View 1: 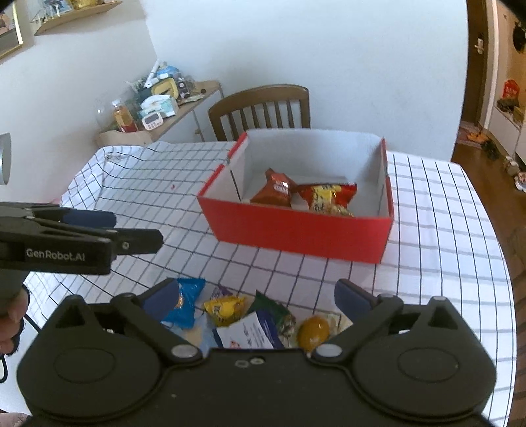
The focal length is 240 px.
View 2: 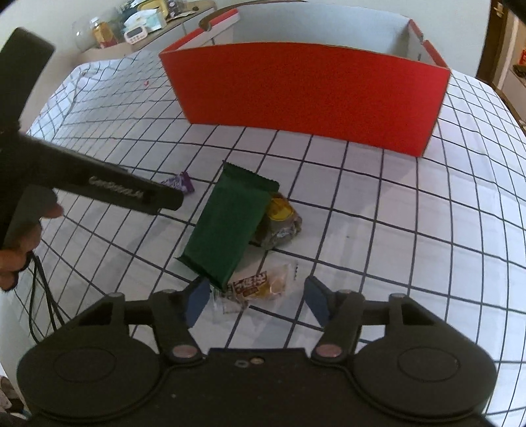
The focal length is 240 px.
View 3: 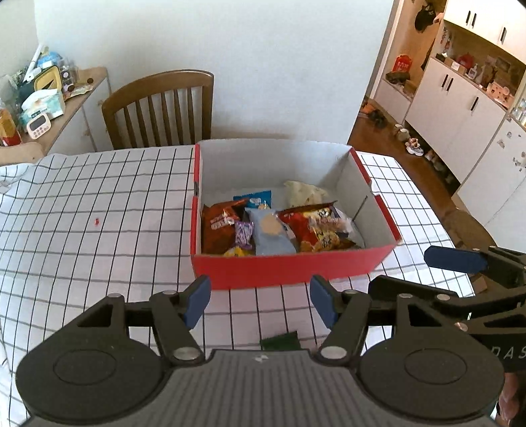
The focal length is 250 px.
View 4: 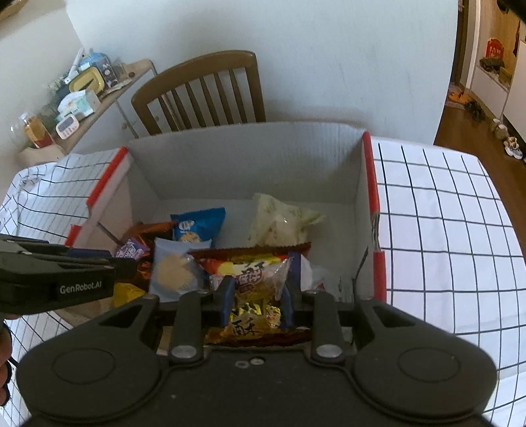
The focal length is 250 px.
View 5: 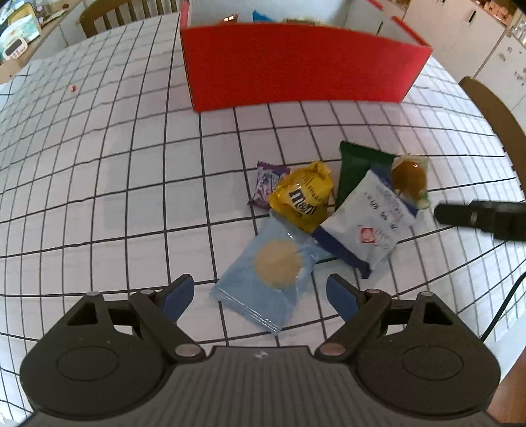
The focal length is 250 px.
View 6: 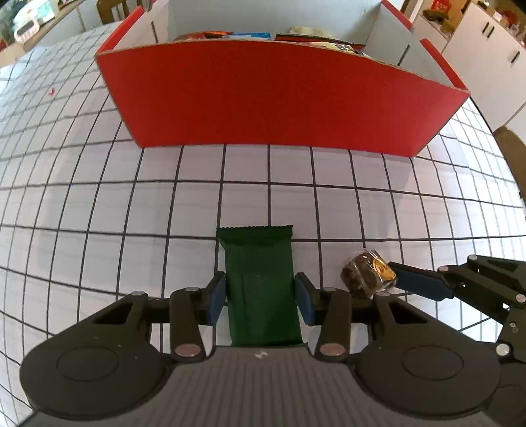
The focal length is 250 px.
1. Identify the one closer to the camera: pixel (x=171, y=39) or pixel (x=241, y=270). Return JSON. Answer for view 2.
{"result": "pixel (x=241, y=270)"}
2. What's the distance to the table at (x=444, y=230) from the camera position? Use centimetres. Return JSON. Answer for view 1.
{"result_cm": 35.0}
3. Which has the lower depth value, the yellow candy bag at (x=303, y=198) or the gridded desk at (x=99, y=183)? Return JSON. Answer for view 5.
{"result": "yellow candy bag"}
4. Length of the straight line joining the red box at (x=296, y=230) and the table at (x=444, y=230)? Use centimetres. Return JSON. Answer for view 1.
{"result_cm": 28.5}
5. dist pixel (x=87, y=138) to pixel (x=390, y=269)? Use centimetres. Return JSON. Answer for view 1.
{"result_cm": 113.1}
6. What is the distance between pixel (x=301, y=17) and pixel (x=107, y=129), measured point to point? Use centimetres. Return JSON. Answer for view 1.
{"result_cm": 97.5}
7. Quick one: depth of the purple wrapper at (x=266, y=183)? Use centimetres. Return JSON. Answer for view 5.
{"result_cm": 20.4}
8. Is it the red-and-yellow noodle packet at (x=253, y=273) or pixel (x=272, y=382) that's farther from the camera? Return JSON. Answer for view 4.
{"result": "red-and-yellow noodle packet at (x=253, y=273)"}
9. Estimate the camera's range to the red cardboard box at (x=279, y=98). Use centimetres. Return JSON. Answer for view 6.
{"result_cm": 15.2}
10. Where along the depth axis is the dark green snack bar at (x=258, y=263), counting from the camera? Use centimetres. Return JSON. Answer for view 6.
{"result_cm": 15.5}
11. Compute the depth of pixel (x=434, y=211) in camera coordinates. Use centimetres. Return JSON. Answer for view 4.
{"result_cm": 25.5}
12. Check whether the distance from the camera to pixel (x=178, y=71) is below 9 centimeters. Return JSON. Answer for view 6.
{"result": false}
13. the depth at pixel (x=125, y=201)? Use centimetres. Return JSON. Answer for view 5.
{"result_cm": 20.6}
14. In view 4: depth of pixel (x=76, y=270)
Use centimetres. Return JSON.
{"result_cm": 9.7}
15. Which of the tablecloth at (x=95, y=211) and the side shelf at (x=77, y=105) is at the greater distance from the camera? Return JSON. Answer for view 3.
{"result": "side shelf"}
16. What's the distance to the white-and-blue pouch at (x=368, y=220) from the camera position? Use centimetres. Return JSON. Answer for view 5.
{"result_cm": 17.4}
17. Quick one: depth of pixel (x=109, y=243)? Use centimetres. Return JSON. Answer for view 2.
{"result_cm": 21.9}
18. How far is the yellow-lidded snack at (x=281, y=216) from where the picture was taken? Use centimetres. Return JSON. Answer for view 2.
{"result_cm": 16.9}
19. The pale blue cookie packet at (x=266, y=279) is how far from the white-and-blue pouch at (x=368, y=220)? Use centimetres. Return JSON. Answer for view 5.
{"result_cm": 9.1}
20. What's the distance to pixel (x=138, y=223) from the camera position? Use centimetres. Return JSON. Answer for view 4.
{"result_cm": 29.5}
